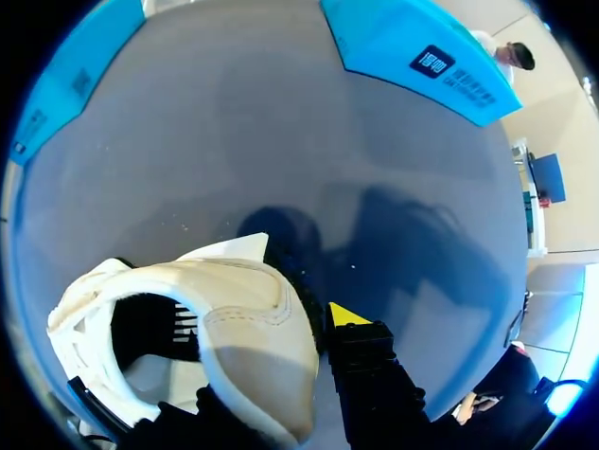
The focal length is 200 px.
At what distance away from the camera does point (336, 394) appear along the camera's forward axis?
0.16 metres

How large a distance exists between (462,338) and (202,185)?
417mm

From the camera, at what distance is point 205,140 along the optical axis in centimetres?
16.0

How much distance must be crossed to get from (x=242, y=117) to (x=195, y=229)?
0.374ft

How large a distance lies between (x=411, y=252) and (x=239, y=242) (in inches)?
6.90

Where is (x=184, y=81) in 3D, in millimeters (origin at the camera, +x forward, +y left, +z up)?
(158, 137, 166)

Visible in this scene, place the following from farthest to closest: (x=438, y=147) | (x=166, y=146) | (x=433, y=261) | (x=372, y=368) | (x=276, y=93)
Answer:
(x=438, y=147)
(x=433, y=261)
(x=276, y=93)
(x=166, y=146)
(x=372, y=368)

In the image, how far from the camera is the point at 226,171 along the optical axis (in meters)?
0.16

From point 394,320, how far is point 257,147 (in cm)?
22.3

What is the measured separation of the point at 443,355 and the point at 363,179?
28.7 cm

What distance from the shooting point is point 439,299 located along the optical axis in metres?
0.20

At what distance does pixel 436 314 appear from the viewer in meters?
0.19

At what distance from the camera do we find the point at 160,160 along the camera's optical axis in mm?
149

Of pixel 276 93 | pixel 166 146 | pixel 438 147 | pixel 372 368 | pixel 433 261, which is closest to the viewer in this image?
pixel 372 368

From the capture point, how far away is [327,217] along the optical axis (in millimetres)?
175

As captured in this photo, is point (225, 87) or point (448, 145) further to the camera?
point (448, 145)

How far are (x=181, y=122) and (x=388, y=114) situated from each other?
0.24 m

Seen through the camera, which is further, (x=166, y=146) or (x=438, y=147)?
(x=438, y=147)

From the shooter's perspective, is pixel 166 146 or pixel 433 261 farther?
pixel 433 261

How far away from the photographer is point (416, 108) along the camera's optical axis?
0.725 ft

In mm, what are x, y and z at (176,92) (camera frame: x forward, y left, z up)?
(156, 141, 150)

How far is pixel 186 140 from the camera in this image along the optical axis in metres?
0.16

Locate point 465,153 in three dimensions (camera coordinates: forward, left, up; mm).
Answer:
(239, -282, 129)
